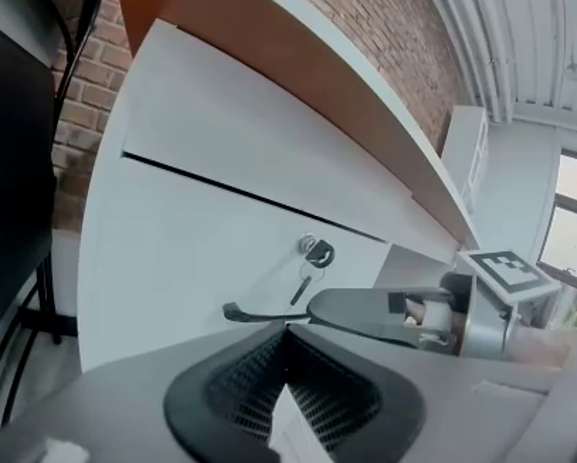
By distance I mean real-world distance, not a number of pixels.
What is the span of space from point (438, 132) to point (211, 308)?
6.926 ft

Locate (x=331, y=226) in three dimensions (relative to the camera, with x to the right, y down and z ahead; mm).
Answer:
(42, -5, 206)

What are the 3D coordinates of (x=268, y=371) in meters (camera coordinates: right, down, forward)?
(-0.009, 0.064, 0.089)

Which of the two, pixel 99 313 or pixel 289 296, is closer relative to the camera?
pixel 99 313

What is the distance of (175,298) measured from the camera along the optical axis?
0.14 m

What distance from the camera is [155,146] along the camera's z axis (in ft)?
0.35

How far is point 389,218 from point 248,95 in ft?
0.73

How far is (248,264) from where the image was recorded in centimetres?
17.0

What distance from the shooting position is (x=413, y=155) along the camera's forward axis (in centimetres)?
16.1

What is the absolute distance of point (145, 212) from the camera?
117 mm

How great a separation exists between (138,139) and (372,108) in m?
0.14

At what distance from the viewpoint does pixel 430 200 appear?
11.05 inches

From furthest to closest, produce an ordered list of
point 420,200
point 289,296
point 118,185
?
point 420,200 > point 289,296 > point 118,185

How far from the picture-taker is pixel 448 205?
0.833ft

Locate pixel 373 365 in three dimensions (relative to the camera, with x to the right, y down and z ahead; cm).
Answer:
(3.0, 4.7, 6.6)

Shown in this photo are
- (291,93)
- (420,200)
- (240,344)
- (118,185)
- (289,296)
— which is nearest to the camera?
(240,344)

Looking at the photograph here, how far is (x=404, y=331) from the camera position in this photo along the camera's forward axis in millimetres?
129

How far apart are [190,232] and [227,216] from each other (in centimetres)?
2.7

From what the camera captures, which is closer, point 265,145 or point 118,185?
point 118,185

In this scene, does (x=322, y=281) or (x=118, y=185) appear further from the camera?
(x=322, y=281)

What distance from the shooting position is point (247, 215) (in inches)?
6.09

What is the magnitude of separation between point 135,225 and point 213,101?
90mm
